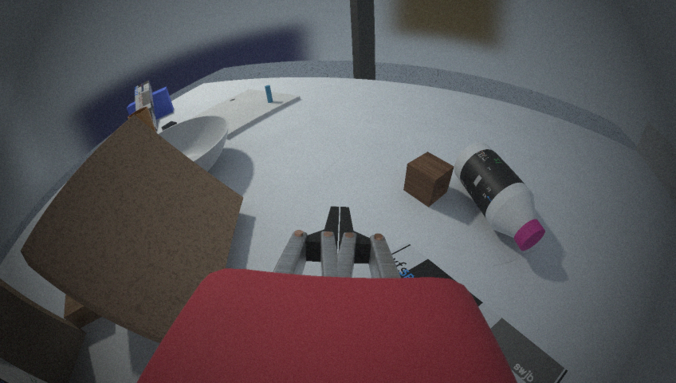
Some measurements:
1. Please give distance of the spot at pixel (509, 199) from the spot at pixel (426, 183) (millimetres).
87 mm
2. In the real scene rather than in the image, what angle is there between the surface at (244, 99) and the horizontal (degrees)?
0°
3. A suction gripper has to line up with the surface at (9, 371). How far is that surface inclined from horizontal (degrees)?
90°
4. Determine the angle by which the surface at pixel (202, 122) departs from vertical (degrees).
27°
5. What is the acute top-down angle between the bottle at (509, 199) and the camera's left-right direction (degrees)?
83°
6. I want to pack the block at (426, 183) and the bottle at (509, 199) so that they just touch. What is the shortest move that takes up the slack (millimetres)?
12 mm
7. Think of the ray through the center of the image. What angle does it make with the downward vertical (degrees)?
48°
